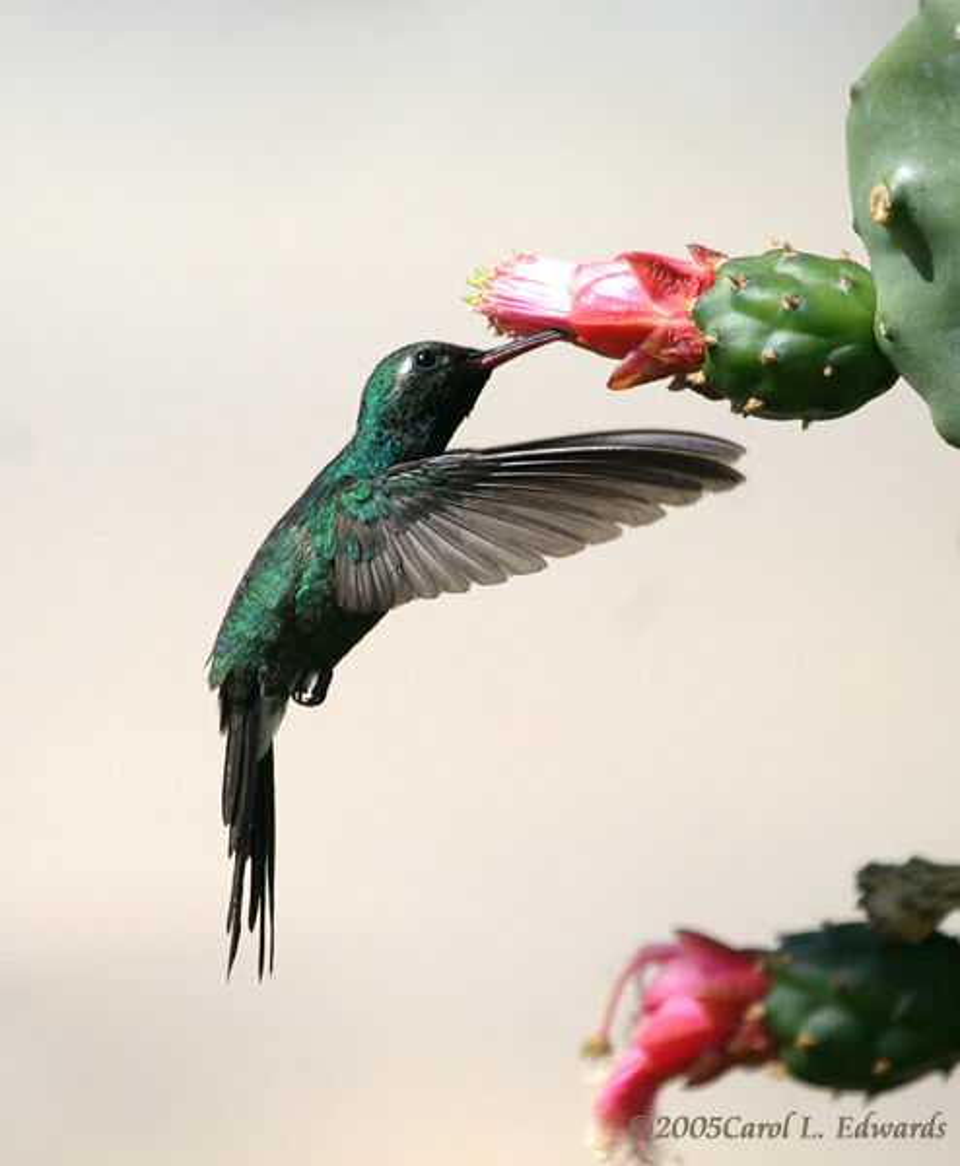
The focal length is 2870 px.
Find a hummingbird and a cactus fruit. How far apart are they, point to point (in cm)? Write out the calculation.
Hummingbird: at (412, 554), depth ~ 34.8 cm
Cactus fruit: at (791, 337), depth ~ 31.3 cm
Offset in the image plane ~ 4.8 cm
Depth offset = 34.8 - 31.3 = 3.5 cm
Straight-line distance = sqrt(offset in the image plane**2 + depth offset**2) = sqrt(4.8**2 + 3.5**2) = 5.9 cm
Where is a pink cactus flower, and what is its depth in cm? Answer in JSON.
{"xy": [607, 308], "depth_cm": 33.5}
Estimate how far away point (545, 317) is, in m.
0.341
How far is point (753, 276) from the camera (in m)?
0.320
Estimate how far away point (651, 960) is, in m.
0.323
